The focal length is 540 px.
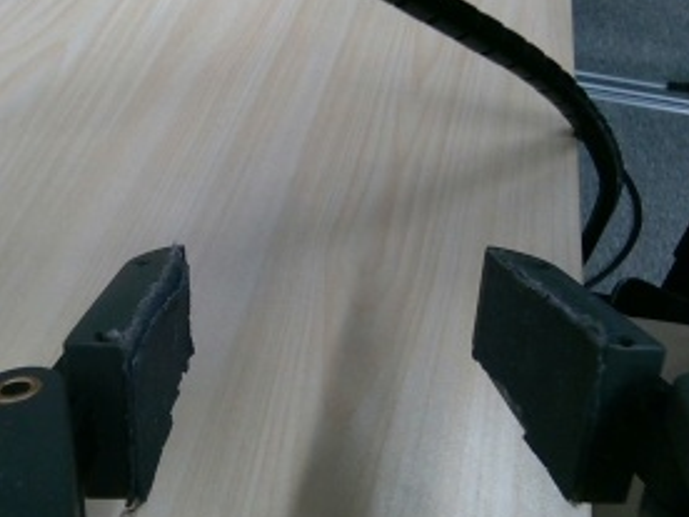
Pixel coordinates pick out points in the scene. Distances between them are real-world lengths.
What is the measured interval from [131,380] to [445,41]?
237 millimetres

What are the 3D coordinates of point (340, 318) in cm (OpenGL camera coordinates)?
(-0.2, -1.9, -17.4)

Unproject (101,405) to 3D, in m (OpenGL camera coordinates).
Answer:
(-0.032, -0.019, -0.068)

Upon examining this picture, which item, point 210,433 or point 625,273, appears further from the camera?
point 625,273

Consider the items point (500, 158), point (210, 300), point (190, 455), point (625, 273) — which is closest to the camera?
point (190, 455)

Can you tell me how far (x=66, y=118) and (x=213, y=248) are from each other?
0.312ft

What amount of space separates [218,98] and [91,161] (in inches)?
2.36

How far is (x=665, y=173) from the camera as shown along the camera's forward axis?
115.4cm

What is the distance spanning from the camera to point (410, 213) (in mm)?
200

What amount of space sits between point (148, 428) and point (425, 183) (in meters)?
0.155

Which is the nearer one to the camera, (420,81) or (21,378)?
(21,378)

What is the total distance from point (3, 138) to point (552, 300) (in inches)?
8.55

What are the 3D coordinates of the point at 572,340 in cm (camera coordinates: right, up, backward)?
(3.2, -1.2, -8.0)

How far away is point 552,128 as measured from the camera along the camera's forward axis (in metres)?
0.230

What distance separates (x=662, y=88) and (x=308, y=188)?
1.360m

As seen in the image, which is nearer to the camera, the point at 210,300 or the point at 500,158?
the point at 210,300

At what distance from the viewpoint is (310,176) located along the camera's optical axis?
20.7 centimetres

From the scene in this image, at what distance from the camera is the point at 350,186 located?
0.674 feet

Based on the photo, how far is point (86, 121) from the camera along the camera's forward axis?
0.216m

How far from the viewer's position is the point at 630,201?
3.632ft

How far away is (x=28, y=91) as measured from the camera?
0.735 feet

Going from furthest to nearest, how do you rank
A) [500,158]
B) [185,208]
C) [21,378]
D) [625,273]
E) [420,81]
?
[625,273] > [420,81] > [500,158] > [185,208] > [21,378]

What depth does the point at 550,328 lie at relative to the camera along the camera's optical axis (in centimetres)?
8.5
